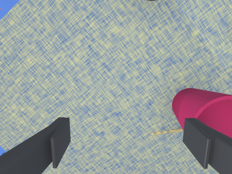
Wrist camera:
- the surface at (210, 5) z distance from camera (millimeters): 188
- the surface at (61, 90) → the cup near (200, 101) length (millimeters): 168
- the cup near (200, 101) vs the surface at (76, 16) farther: surface at (76, 16)
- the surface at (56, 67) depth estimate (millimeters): 208
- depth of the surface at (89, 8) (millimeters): 192
